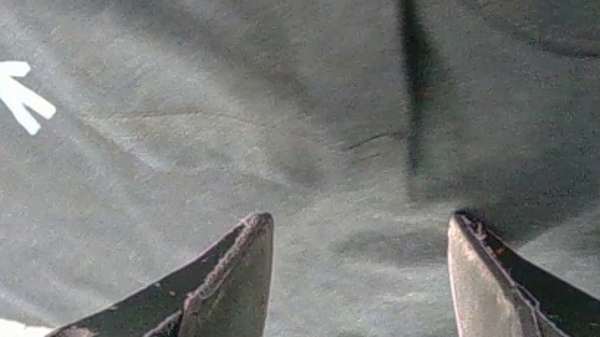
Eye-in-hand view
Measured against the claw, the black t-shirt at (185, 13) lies left.
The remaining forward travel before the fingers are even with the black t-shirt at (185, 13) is 0.028 m.
